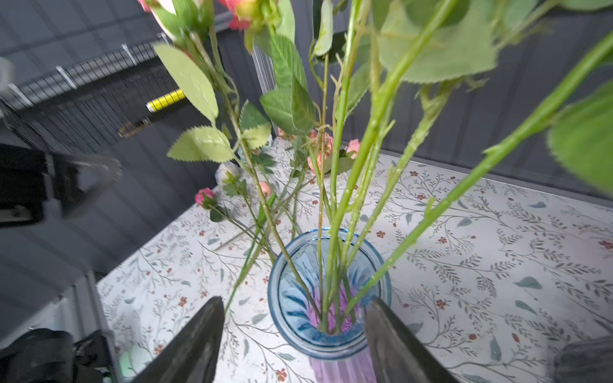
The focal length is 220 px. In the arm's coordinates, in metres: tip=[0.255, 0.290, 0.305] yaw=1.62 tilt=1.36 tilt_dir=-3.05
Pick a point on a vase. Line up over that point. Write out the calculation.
Vase: pixel (339, 354)
Going straight down, the gripper lands at: (319, 363)
Offset right in the image ≈ 0.013 m
Offset up in the image ≈ 0.003 m
Image right, in the arm's axes = (cos(yaw), sin(yaw)) = (cos(1.62), sin(1.62)) = (-0.049, 0.999)
Image up, in the arm's axes = (-sin(yaw), cos(yaw)) = (-0.999, -0.049)
Move = offset right × image right + offset up × image up = 0.013 × (-0.049, 0.999) + 0.003 × (-0.999, -0.049) = (-0.004, 0.013) m
Target = tip + move = (0.255, 0.290) + (-0.004, 0.013) = (0.251, 0.303) m
Length of the move = √((-0.004)² + 0.013²) = 0.014 m
Lined up to begin with (within 0.02 m)? 0.014 < 0.02, so yes
